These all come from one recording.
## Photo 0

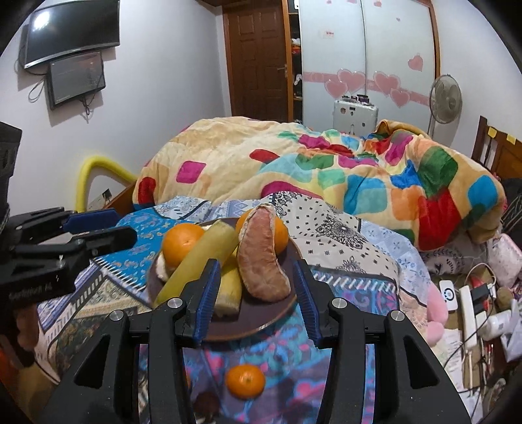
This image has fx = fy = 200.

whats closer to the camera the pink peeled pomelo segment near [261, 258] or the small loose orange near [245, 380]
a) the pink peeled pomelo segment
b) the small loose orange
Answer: b
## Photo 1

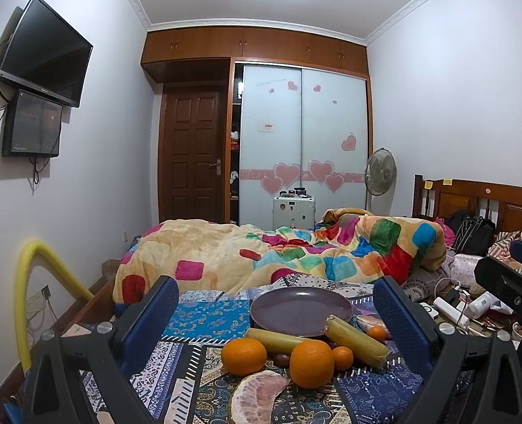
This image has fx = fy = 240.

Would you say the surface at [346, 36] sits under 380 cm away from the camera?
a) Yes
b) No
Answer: a
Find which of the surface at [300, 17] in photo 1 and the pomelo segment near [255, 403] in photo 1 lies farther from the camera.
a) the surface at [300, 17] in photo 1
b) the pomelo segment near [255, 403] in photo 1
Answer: a
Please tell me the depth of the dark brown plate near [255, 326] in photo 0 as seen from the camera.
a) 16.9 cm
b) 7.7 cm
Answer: a
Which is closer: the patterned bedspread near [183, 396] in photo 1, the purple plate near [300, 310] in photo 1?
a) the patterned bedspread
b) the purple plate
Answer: a
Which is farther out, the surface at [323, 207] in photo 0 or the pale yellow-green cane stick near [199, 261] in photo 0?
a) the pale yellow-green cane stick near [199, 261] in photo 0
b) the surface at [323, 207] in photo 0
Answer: b
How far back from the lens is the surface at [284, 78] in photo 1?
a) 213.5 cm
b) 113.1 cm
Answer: a
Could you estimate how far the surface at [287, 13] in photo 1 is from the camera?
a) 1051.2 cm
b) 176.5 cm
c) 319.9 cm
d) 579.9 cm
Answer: b
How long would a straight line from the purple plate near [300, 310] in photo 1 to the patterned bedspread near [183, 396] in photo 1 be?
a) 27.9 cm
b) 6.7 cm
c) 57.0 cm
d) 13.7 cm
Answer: a
